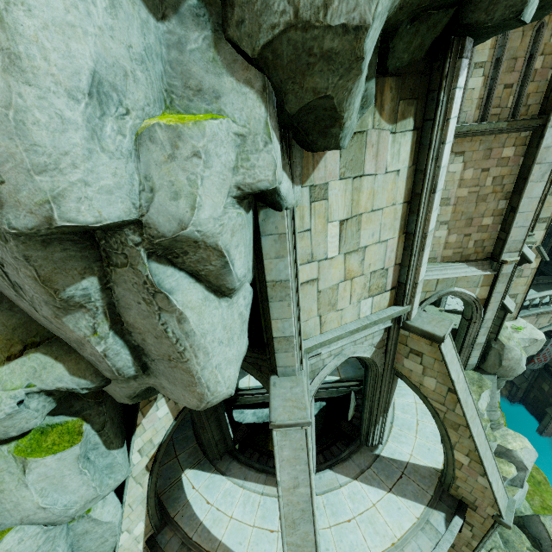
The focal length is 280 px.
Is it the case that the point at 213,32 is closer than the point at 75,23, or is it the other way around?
the point at 75,23

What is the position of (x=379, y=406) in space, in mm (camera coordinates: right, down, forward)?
(3792, 4768, 10070)

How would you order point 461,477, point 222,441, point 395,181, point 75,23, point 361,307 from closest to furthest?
point 75,23 < point 395,181 < point 361,307 < point 461,477 < point 222,441

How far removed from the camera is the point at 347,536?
9055 mm

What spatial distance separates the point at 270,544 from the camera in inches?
356

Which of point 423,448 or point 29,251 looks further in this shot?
point 423,448

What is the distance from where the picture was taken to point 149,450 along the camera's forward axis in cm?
851

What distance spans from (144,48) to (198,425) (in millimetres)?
10960

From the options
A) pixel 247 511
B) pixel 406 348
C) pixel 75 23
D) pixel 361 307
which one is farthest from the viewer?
pixel 247 511

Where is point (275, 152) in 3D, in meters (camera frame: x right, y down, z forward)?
(-0.01, -1.55, 3.45)

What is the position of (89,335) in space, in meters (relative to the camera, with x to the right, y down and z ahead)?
(-2.86, 0.92, 4.22)

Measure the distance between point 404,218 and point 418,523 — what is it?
10.1m

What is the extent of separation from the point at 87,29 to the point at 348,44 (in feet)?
7.86

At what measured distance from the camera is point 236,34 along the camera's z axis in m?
2.77

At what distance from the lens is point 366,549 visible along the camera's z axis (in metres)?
8.73

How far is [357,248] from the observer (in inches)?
254

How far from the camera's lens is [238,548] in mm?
9016

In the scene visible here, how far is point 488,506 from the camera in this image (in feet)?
29.0

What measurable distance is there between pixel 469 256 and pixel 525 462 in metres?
15.1

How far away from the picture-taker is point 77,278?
11.8 ft

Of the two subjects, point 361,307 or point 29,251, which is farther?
point 361,307

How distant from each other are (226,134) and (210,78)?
569mm

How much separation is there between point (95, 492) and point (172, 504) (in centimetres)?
482
